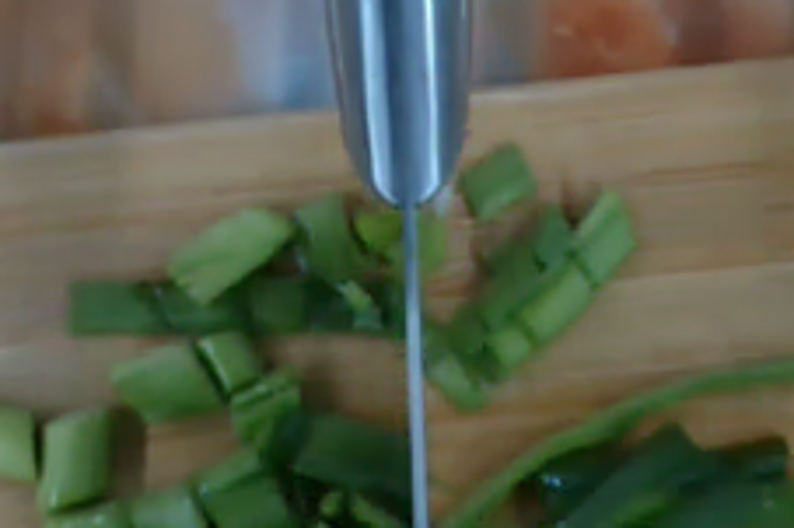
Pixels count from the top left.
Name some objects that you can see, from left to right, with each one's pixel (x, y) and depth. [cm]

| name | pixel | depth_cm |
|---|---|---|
| chopped green onion piece | [78, 449] | 29.5 |
| chopped green onion piece | [96, 305] | 30.0 |
| chopped green onion piece | [166, 382] | 29.6 |
| chopped green onion piece | [236, 246] | 29.5 |
| chopped green onion piece | [330, 246] | 29.8 |
| chopped green onion piece | [341, 452] | 29.4 |
| chopped green onion piece | [501, 180] | 30.0 |
| chopped green onion piece | [568, 291] | 29.7 |

